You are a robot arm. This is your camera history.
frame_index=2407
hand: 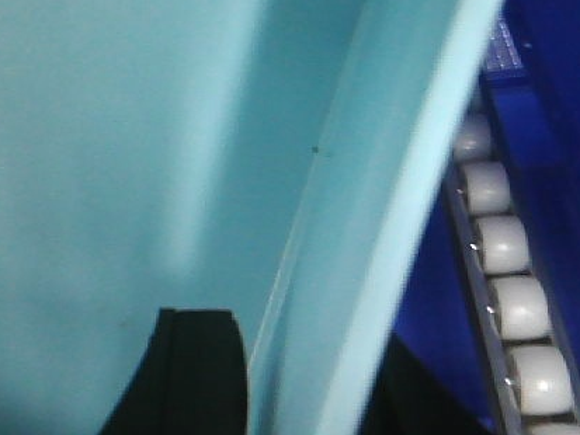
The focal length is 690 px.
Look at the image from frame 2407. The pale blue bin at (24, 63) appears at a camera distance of 17.6 centimetres.
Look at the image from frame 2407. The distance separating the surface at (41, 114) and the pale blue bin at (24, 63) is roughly 1.4 centimetres.
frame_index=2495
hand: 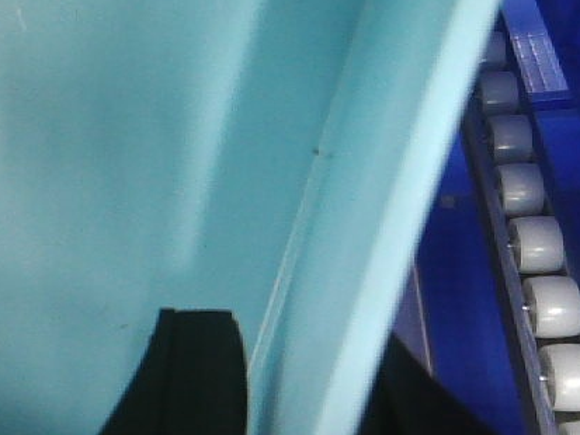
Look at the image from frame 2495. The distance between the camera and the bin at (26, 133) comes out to 18.0 centimetres.
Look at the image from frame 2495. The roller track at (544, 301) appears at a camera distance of 36.9 centimetres.
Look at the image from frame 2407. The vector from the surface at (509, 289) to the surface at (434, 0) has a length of 29.4 centimetres.
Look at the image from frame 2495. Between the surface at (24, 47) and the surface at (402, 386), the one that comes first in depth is the surface at (402, 386).
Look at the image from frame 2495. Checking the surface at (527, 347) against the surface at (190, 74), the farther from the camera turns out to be the surface at (527, 347).
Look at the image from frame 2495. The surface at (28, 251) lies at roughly 18.9 centimetres from the camera.
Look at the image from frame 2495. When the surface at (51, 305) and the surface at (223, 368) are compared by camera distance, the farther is the surface at (51, 305).
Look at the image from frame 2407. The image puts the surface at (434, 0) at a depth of 9.4 centimetres.
